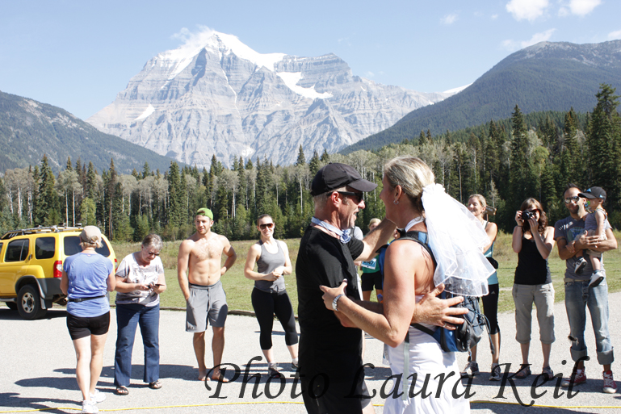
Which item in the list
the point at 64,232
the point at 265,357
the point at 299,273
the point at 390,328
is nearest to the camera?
the point at 390,328

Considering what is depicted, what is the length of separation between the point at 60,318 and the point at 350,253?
10939mm

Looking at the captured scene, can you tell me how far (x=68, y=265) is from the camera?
17.4ft

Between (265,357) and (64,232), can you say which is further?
(64,232)

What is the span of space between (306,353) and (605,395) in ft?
13.2

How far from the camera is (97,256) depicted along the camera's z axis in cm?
545

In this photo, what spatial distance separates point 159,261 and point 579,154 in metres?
83.2

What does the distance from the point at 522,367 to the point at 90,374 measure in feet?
17.5

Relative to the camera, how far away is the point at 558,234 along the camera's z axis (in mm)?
5645

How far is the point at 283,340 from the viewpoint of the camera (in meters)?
8.38

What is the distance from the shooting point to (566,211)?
66.6 metres

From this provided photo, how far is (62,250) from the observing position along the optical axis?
11.1m

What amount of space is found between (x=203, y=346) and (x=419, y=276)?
4.59 metres

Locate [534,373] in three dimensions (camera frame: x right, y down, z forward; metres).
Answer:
(2.88, 2.14, 5.75)

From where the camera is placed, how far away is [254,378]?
6105 mm

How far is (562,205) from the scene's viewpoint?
66.8 metres

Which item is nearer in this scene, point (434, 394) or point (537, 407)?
point (434, 394)

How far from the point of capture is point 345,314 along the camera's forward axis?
8.03 ft

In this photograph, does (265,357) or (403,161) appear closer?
(403,161)

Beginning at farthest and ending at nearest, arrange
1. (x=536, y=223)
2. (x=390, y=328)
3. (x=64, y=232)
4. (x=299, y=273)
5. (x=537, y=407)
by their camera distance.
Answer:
(x=64, y=232) > (x=536, y=223) > (x=537, y=407) > (x=299, y=273) > (x=390, y=328)

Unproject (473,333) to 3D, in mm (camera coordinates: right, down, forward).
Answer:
(933, 725, 2555)

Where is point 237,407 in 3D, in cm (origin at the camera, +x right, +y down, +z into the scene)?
(-83, 226, 502)

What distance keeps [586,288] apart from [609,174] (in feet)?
230
